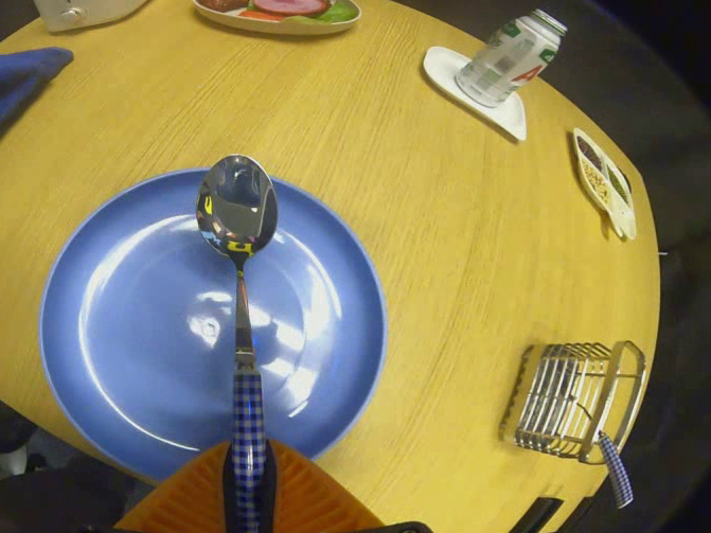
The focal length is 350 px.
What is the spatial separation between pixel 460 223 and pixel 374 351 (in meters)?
0.152

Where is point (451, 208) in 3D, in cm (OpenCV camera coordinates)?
(8.4, -5.7, 28.7)

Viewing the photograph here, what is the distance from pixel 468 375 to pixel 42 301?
0.302m

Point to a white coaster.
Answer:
[447, 73]

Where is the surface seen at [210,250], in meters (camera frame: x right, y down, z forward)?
(-0.089, -0.013, 0.203)

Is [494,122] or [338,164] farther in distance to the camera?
[494,122]

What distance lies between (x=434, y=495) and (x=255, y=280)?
9.55 inches

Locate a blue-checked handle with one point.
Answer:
(615,467)

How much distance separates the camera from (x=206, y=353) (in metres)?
0.186

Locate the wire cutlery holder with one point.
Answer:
(572, 400)

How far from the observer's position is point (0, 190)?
166 mm

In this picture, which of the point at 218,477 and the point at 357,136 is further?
the point at 357,136

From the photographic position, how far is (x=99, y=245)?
171 mm

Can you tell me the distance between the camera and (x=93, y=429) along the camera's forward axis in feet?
0.423

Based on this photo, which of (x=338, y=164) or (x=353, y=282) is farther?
(x=338, y=164)

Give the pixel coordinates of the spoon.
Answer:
(240,264)

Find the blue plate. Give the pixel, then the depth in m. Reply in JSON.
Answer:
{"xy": [117, 338], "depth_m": 0.168}

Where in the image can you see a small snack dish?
[604,181]

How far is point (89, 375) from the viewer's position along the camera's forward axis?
15.1 cm

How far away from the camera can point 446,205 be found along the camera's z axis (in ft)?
0.939

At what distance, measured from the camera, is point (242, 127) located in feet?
0.811

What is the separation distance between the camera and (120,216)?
0.178 meters

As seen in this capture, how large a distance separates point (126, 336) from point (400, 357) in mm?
183
